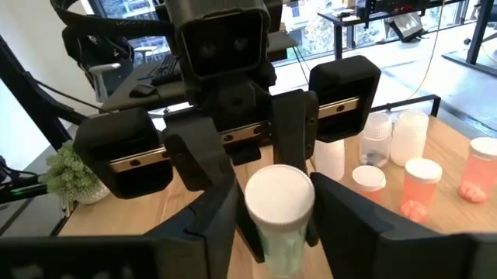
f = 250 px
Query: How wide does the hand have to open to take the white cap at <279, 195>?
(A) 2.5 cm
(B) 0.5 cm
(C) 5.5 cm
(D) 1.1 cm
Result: (A)
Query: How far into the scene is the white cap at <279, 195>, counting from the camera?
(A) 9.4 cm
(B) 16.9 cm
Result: (A)
